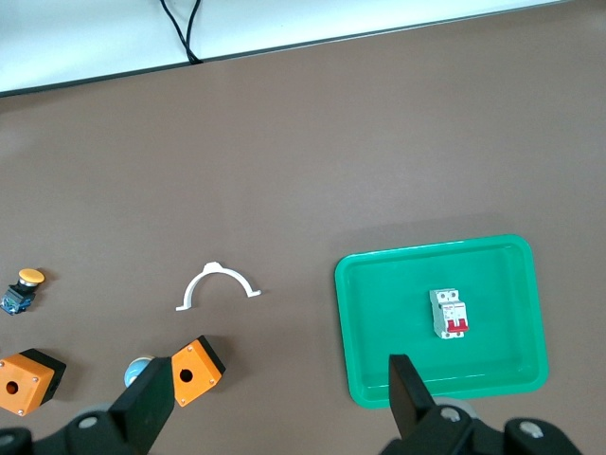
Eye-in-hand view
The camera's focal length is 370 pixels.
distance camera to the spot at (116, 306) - 666 millimetres.
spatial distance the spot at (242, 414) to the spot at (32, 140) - 639 millimetres.
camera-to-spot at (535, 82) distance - 640 millimetres.
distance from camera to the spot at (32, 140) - 680 millimetres.
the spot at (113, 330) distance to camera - 665 millimetres.
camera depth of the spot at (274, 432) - 649 millimetres.
